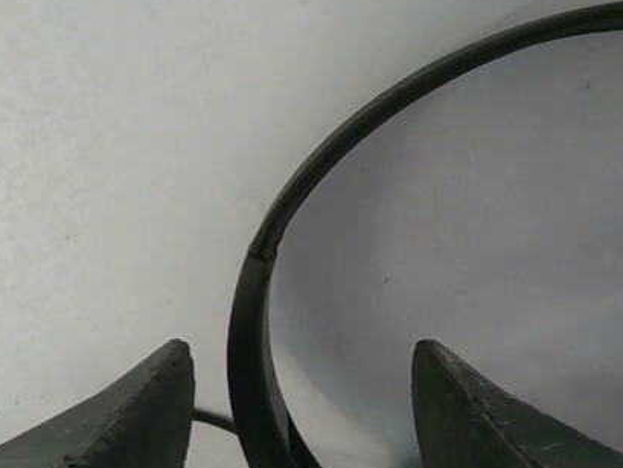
(1) Give the depth of point (143, 288) relative to the camera. (Unit: cm)
Solution: 16.5 cm
(2) How far away does point (204, 238) sit from the point where this was shot in cm?
Solution: 16.0 cm
(3) Give me the depth of point (157, 28). (Unit: cm)
Solution: 14.0 cm
(4) I'd like the distance from the camera to point (603, 99). (Unit: cm)
Solution: 15.3 cm
(5) Say how far point (204, 238) is from point (143, 288). (Unit: cm)
Solution: 2.1 cm
(6) Find the distance between point (157, 28) and point (603, 99). (Unit: cm)
Solution: 10.1 cm
